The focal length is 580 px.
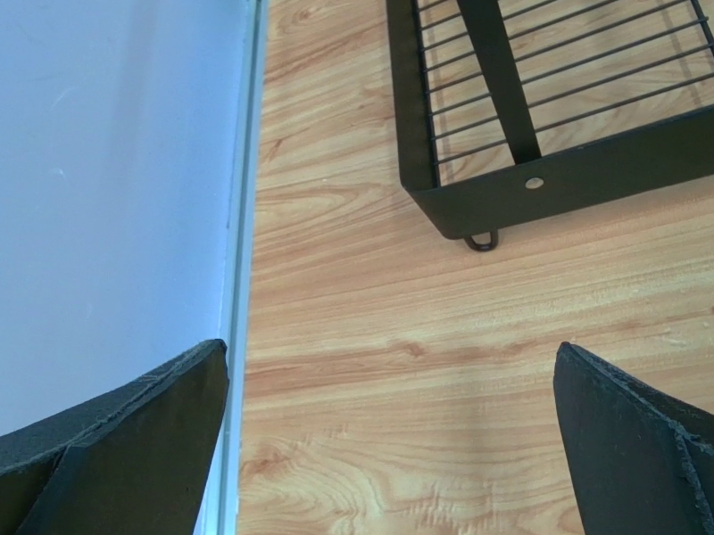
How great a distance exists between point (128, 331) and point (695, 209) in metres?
0.333

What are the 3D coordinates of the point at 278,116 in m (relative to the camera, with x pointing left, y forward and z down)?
(0.058, 0.444, -0.113)

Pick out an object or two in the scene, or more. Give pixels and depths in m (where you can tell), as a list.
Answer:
- white wall panel (15, 162): 0.330 m
- black wire dish rack (672, 145)
- table (377, 497): 0.295 m
- pale wooden desk (618, 309): 0.275 m

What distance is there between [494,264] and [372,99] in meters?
0.160

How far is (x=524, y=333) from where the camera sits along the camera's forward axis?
0.960 feet

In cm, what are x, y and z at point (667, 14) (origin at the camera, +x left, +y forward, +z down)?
(-17.9, 32.7, -14.6)

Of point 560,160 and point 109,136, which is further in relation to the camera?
point 109,136

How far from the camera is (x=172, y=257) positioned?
422 millimetres

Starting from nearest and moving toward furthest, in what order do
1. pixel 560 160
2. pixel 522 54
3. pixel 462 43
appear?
pixel 560 160, pixel 522 54, pixel 462 43

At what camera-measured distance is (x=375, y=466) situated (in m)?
0.302

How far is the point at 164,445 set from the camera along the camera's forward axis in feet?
0.361

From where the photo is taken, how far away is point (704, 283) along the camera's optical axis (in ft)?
0.860

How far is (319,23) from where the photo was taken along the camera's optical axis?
0.466 metres

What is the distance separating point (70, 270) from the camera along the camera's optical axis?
0.345m

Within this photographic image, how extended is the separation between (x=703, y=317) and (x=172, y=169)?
0.365 metres

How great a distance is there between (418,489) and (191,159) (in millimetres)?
312

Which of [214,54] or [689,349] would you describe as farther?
[214,54]

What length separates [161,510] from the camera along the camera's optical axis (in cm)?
10.8
